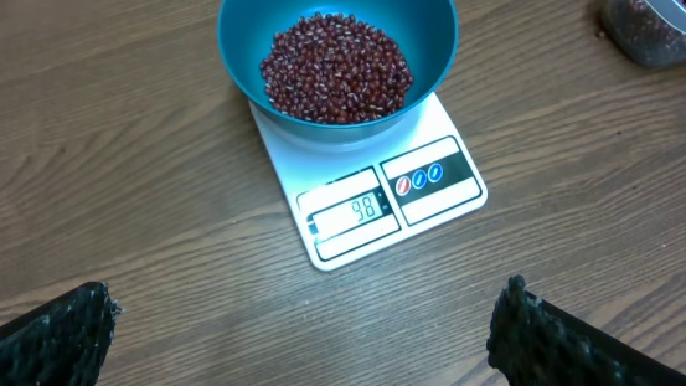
how far is the display at pixel 350,214 away from the gripper tips
about 224 mm
